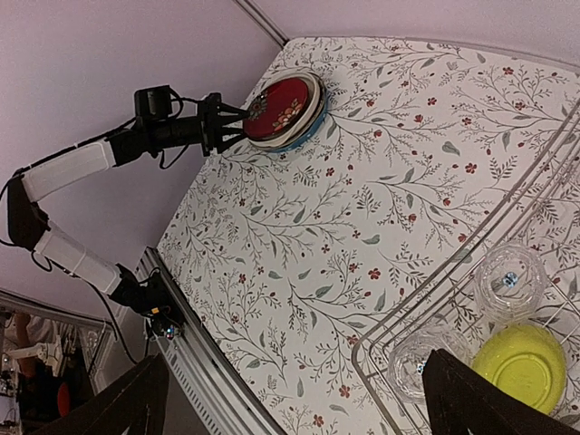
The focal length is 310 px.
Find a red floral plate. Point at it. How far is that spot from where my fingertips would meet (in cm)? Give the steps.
Where the fingertips would meet: at (295, 374), depth ≈ 9.3 cm
Red floral plate: at (276, 109), depth ≈ 60.7 cm
Forward = object depth − fingertip depth = 60.7 − 9.3 = 51.4 cm
Right of the fingertips ≈ -3.1 cm
Down from the fingertips ≈ -27.0 cm
Distance = √(forward² + right² + down²) = √(51.4² + (-3.1)² + (-27.0)²) = 58.1 cm
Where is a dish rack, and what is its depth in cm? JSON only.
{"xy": [536, 213], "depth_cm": 29.8}
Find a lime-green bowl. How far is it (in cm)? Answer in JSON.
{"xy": [522, 360], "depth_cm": 20.5}
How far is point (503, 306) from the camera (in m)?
0.206
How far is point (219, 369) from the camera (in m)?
0.513
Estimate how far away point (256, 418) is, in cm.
42.8
